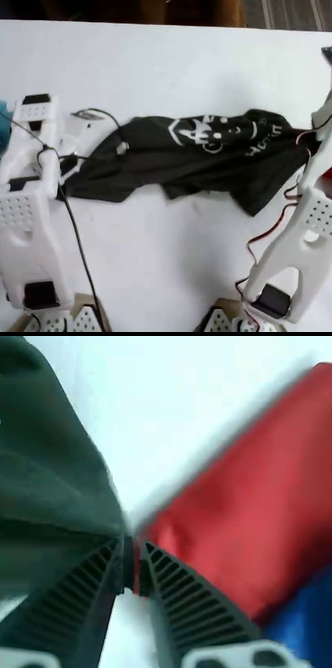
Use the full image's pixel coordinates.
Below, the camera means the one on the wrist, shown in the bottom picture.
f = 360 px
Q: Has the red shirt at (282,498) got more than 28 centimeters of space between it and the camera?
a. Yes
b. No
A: b
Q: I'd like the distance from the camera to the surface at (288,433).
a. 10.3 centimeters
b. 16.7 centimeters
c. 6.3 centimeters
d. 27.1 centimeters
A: b
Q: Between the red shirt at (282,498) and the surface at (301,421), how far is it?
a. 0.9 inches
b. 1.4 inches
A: b
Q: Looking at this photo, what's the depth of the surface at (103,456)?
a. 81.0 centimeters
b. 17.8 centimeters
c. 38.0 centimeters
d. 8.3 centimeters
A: b
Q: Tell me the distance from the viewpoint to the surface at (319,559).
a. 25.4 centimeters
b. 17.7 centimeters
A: b
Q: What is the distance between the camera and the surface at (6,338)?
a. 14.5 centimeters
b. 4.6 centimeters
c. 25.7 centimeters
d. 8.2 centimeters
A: a
